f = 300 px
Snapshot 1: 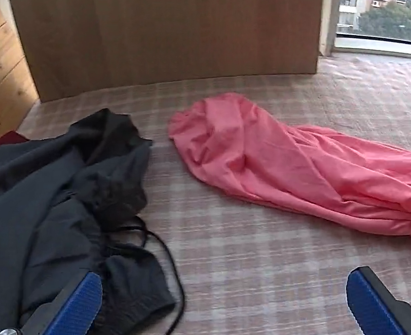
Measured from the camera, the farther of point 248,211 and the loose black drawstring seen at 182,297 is point 248,211.
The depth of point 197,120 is 17 inches.
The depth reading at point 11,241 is 9 inches.
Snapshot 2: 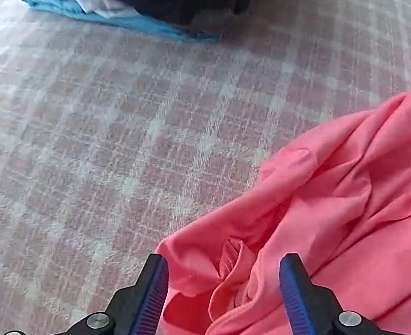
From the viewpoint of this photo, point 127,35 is 10 inches away.
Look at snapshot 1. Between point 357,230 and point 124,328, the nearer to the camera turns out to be point 124,328.
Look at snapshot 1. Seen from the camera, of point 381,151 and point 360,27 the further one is point 360,27.
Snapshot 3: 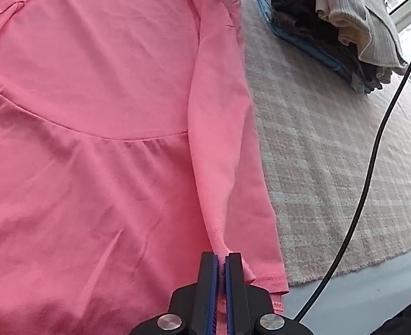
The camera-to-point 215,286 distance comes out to 4 inches.
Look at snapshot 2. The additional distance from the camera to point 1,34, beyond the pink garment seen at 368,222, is 4 inches.
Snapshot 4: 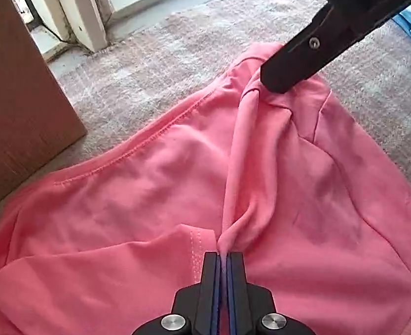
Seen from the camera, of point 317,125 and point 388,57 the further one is point 388,57.
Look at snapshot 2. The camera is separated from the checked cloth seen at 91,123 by 8 inches.
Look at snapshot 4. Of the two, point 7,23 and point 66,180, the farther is point 66,180.
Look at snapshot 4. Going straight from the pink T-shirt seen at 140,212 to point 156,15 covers 6 inches.
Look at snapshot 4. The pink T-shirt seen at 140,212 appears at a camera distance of 5 inches.
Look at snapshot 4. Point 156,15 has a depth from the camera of 8 inches.
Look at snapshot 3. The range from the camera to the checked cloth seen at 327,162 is 12 inches.
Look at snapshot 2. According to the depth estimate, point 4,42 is 10 inches from the camera.
